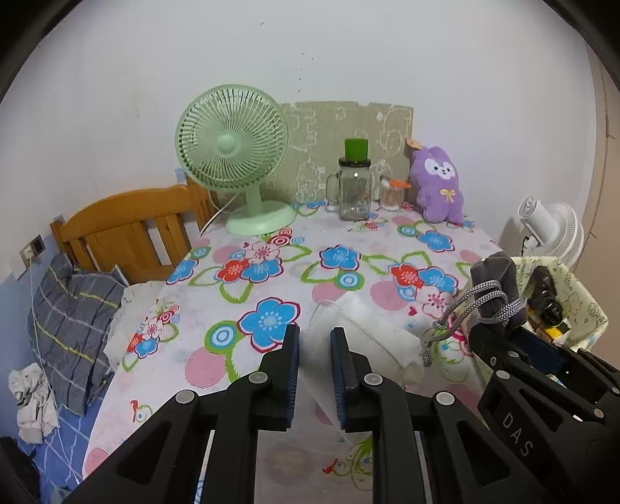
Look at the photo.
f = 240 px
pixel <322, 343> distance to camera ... 13 centimeters.
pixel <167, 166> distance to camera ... 57 centimeters.
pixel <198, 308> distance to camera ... 33 centimeters.
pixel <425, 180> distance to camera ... 52 centimeters.
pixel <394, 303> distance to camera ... 32 centimeters.
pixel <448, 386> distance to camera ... 21 centimeters.
